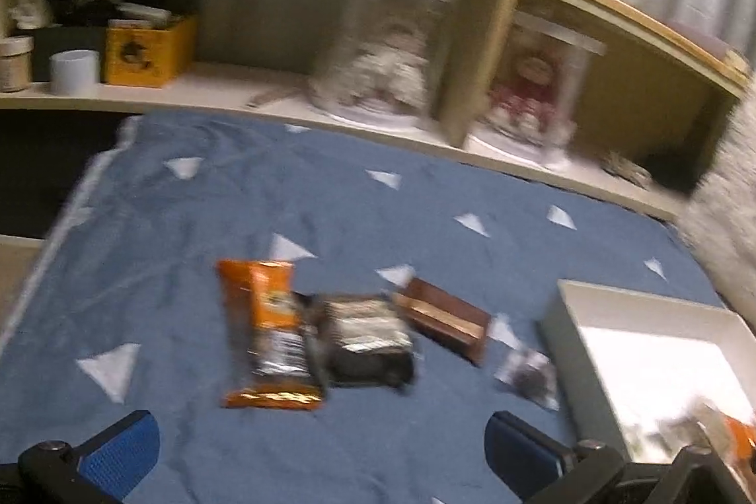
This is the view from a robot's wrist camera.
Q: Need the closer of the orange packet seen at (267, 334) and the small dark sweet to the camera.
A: The orange packet.
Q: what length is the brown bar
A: 84 mm.
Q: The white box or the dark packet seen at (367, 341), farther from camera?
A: The white box.
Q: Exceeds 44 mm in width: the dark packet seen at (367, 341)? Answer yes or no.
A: Yes.
